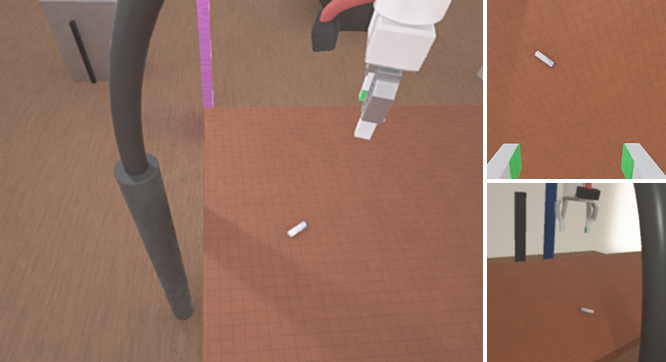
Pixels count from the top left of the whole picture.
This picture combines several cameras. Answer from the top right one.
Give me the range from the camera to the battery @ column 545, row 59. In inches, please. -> The battery @ column 545, row 59 sits about 12.2 inches away.
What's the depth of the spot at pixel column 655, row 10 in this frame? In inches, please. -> The camera is 12.0 inches from the spot at pixel column 655, row 10.
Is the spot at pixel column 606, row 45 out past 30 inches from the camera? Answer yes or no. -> no
